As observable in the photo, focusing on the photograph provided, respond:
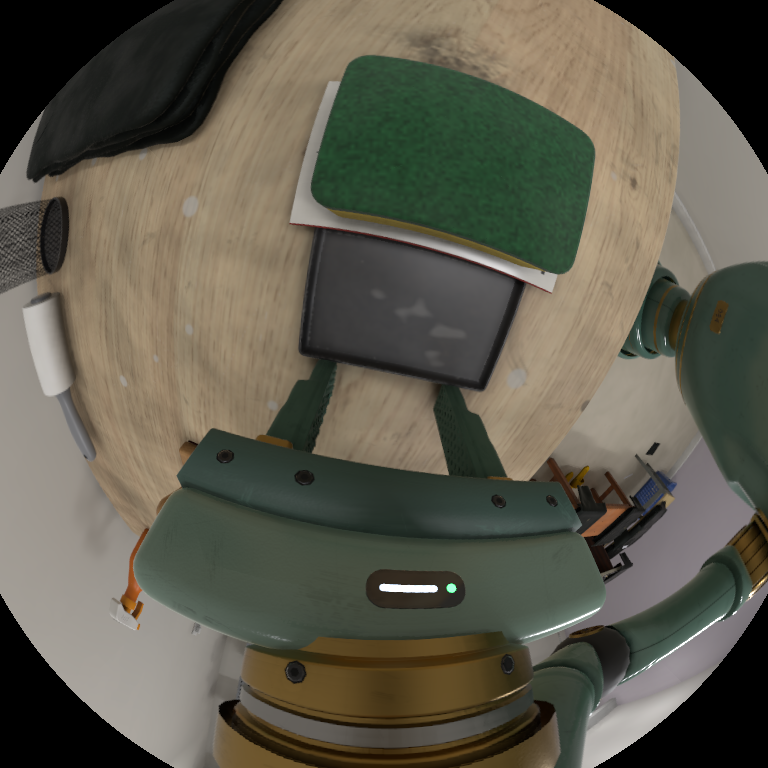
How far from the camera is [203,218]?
105 millimetres

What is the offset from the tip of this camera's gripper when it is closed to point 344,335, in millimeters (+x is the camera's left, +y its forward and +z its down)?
(23, -14, -27)

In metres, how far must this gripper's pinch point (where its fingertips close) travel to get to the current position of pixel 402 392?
0.012

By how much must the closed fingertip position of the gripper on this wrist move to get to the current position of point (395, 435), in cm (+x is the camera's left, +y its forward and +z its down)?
(-0.6, 2.3, 3.4)

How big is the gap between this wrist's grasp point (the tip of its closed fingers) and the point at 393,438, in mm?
44

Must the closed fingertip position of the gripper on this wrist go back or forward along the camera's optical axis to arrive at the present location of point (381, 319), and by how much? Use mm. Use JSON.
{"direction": "back", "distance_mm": 18}

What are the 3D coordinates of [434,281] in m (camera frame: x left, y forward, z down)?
(-0.025, 0.124, -0.052)

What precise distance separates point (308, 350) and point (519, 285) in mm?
121

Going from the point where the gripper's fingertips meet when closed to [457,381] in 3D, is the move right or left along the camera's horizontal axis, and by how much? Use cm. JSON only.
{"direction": "right", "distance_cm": 4.1}

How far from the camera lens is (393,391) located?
159mm

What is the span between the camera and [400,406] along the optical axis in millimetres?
164

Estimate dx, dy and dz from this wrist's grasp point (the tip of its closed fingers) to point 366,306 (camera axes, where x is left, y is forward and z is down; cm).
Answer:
(1.1, -2.1, -4.1)

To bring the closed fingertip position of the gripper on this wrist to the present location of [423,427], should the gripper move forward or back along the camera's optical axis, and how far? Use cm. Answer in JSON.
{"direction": "forward", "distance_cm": 2.0}

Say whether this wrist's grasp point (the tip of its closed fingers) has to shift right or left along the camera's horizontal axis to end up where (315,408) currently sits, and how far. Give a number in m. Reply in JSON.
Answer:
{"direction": "left", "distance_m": 0.029}

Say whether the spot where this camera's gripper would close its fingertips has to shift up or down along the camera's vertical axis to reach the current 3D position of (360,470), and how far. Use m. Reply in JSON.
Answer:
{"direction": "down", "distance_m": 0.021}

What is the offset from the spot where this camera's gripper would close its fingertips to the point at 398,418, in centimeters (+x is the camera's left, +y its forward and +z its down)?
(-0.7, 1.6, 2.1)

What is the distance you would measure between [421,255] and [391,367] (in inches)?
2.45

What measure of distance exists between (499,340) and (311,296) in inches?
4.13

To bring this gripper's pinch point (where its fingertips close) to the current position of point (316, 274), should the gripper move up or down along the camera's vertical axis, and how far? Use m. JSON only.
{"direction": "up", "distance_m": 0.056}

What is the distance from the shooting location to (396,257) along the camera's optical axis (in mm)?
119
